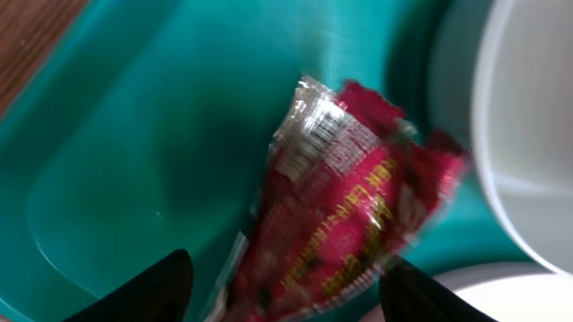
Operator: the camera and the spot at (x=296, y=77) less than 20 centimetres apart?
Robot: yes
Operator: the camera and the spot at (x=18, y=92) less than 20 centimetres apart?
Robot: yes
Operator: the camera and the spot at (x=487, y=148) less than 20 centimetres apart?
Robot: yes
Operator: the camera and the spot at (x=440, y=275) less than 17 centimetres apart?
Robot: yes
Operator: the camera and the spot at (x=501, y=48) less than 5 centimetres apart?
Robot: no
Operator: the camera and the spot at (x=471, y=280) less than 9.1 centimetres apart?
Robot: no
